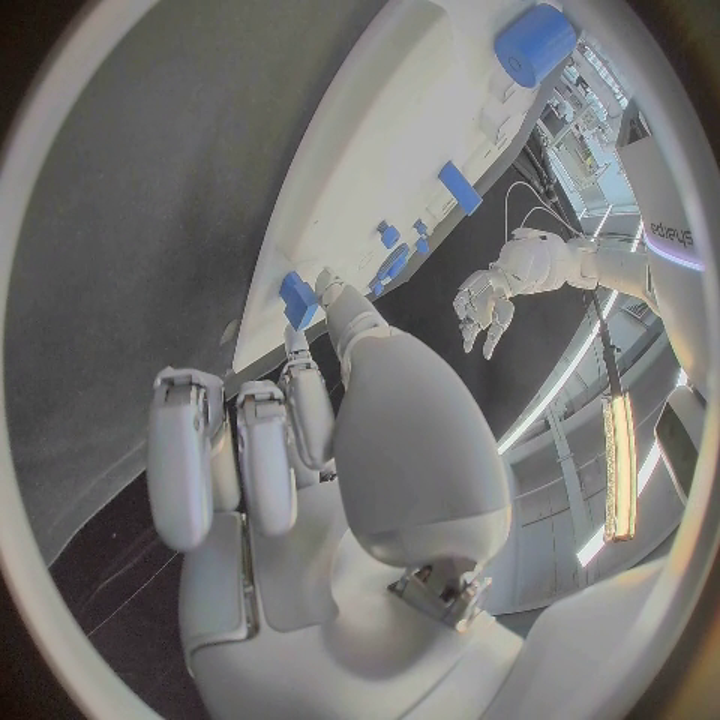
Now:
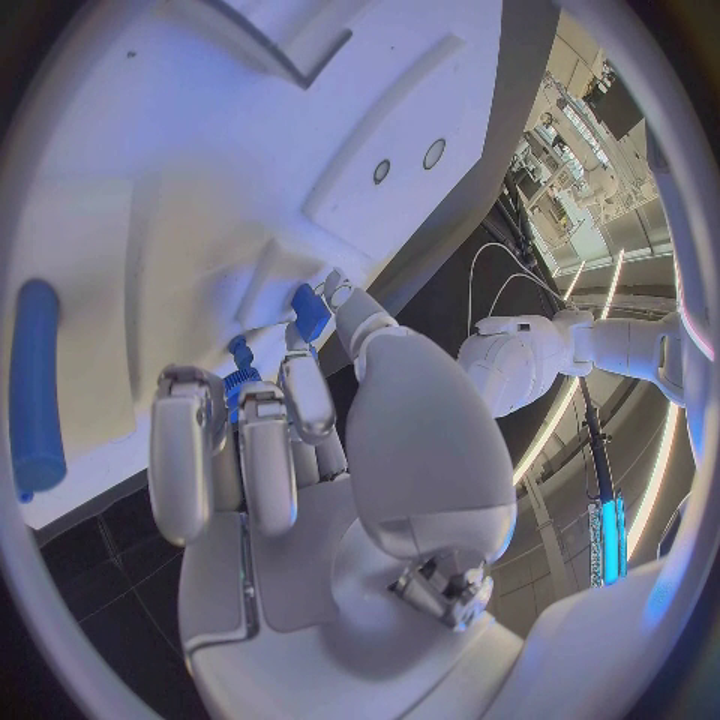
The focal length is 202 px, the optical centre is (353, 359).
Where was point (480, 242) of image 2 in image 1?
[511, 180]
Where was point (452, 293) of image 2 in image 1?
[487, 221]
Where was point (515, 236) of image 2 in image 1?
[539, 174]
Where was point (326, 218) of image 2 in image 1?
[461, 172]
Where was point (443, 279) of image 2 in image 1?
[479, 210]
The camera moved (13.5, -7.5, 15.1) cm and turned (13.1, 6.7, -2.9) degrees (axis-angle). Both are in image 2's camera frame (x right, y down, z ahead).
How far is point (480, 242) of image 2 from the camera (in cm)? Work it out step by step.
Match in image 1: (511, 180)
Lens distortion: too large to triangulate
Estimated depth ~ 52.4 cm
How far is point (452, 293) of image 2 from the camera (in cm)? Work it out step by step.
Match in image 1: (487, 221)
Lens distortion: too large to triangulate
Estimated depth ~ 60.3 cm
